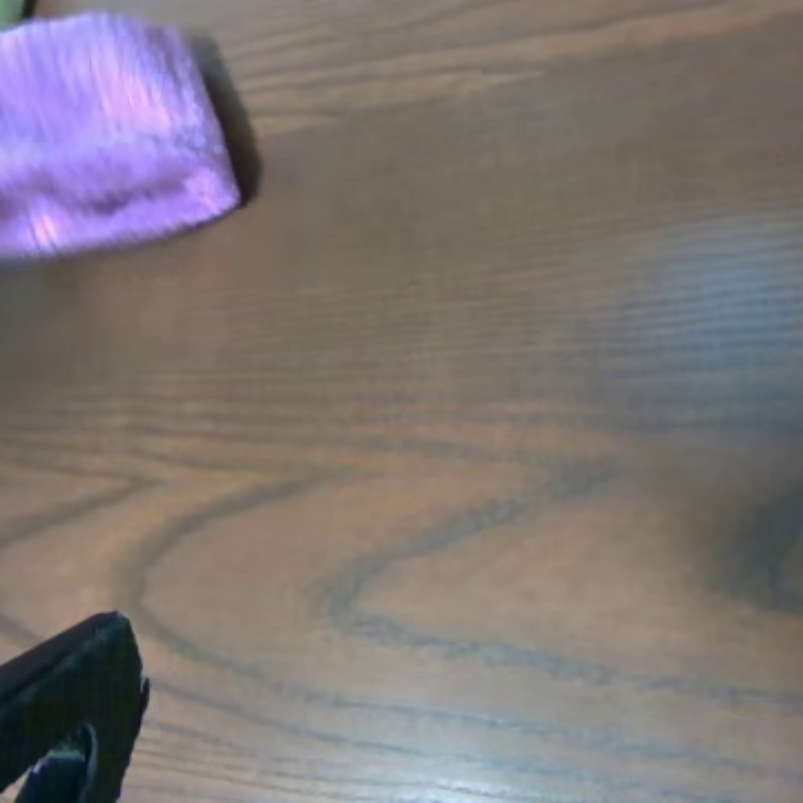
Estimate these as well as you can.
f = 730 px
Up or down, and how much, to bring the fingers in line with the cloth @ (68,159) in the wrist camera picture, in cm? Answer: up 3.5
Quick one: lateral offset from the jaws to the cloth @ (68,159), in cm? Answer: left 18.3
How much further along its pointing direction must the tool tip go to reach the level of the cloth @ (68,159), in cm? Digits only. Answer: 26.2
